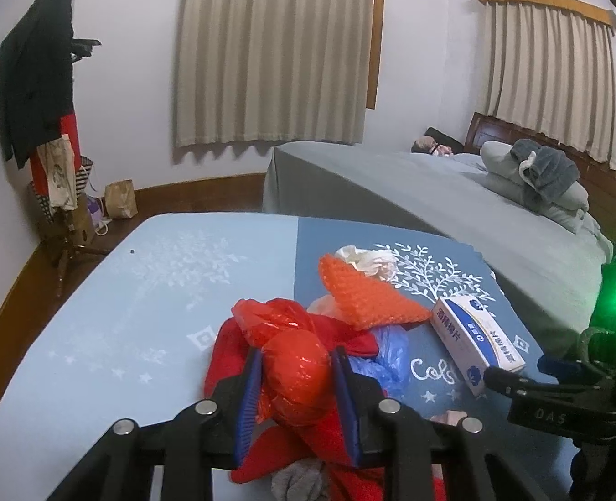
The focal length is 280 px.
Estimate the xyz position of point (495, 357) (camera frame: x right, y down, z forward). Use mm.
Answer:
(161, 85, 186)

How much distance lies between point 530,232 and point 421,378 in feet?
3.16

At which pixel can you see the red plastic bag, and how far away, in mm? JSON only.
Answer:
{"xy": [294, 373], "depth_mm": 110}

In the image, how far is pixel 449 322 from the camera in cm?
23.7

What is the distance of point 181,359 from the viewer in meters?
0.20

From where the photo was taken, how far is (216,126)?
1.78m

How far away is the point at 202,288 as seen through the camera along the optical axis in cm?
28.8

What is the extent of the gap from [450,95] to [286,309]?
339.0cm

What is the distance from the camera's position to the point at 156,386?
0.573ft

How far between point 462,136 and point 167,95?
9.159 feet

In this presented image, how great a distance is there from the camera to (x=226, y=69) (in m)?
1.59

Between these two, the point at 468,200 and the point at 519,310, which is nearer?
the point at 519,310

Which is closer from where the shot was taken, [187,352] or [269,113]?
[187,352]

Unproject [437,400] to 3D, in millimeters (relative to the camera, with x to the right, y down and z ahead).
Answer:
(109, 119, 187)

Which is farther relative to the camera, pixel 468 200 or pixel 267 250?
pixel 468 200

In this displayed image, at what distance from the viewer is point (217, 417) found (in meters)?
0.07

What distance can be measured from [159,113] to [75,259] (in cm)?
110.9

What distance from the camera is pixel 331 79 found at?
1964 millimetres
